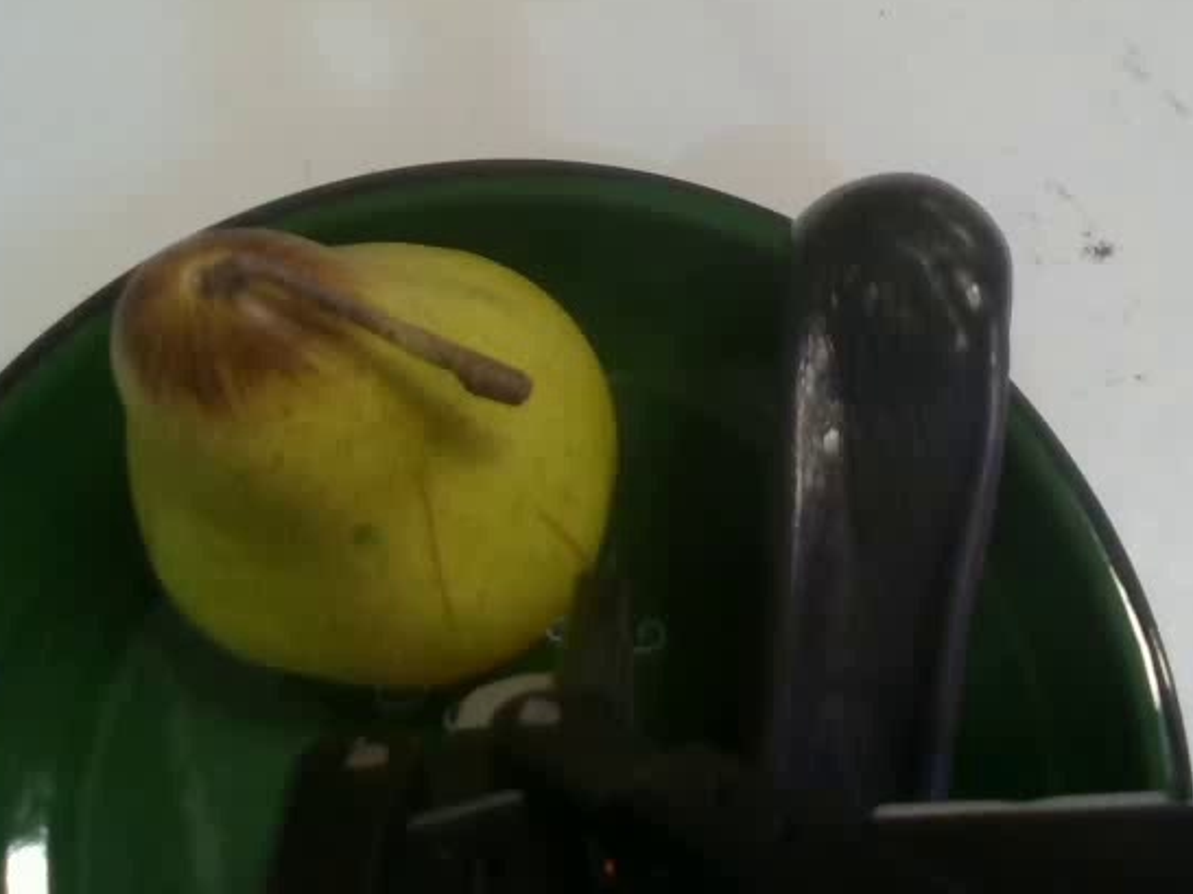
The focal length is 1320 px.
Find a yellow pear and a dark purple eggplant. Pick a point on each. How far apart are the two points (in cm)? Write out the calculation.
Yellow pear: at (372, 466), depth ≈ 18.1 cm
Dark purple eggplant: at (901, 436), depth ≈ 20.2 cm
Offset across the image ≈ 7.6 cm
Depth offset = 20.2 − 18.1 = 2.1 cm
Distance = √(offset across the image² + depth offset²) = √(7.6² + 2.1²) = 7.9 cm
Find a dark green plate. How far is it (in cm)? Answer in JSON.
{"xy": [691, 261], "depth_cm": 25.1}
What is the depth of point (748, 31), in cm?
30.0
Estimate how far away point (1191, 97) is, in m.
0.303
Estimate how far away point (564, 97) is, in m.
0.291
